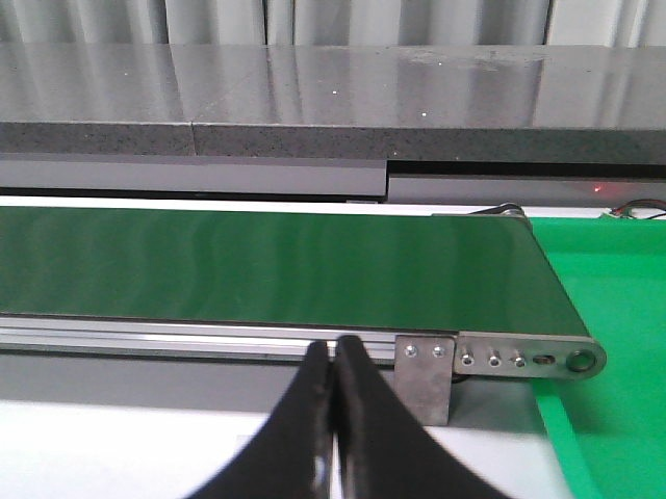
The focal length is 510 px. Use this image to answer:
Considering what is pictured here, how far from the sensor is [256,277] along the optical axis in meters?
0.34

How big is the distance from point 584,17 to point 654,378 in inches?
37.51

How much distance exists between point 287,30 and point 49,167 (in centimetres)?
67.0

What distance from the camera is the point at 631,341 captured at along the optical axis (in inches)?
15.08

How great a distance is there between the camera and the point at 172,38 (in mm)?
1160

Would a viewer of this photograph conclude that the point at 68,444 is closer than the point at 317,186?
Yes

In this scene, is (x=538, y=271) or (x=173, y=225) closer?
(x=538, y=271)

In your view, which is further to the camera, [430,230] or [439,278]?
[430,230]

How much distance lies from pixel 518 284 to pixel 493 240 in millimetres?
59

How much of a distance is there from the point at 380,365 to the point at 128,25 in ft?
3.76

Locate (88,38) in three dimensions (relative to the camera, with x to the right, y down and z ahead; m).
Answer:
(-0.545, -0.450, 1.171)

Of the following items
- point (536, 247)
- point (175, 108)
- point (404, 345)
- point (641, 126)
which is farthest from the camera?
point (175, 108)

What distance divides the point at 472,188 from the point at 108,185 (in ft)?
1.44

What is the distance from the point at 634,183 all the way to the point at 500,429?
393 millimetres

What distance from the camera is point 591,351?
283 millimetres

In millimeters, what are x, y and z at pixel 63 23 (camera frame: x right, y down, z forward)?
(-614, -495, 1195)

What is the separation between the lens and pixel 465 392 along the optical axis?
1.130ft

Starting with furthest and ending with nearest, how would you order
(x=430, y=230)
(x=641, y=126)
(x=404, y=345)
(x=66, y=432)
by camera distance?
(x=641, y=126)
(x=430, y=230)
(x=66, y=432)
(x=404, y=345)

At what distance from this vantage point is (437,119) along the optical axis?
1.910ft

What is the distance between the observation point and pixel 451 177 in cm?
59.5

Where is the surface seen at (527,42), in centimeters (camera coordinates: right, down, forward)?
(42.6, -42.2, 111.5)

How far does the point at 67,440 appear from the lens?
314 mm

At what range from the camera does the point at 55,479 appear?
29.0cm
